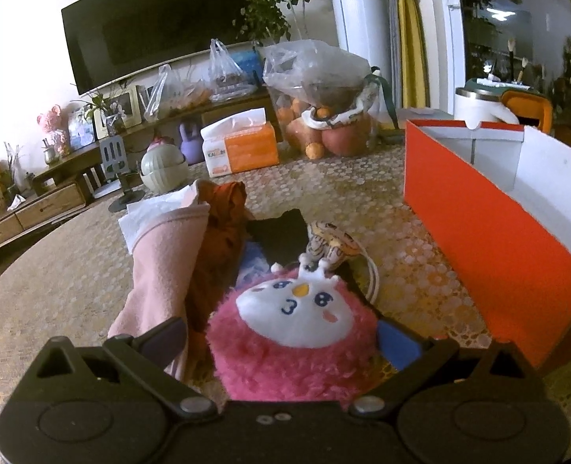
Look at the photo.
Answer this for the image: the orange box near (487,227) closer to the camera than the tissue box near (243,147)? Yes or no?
yes
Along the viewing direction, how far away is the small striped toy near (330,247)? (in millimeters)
246
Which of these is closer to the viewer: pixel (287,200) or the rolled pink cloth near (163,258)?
rolled pink cloth near (163,258)
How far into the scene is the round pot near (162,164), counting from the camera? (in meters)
0.468
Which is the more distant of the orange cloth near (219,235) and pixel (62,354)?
orange cloth near (219,235)
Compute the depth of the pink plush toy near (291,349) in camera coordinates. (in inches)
4.9
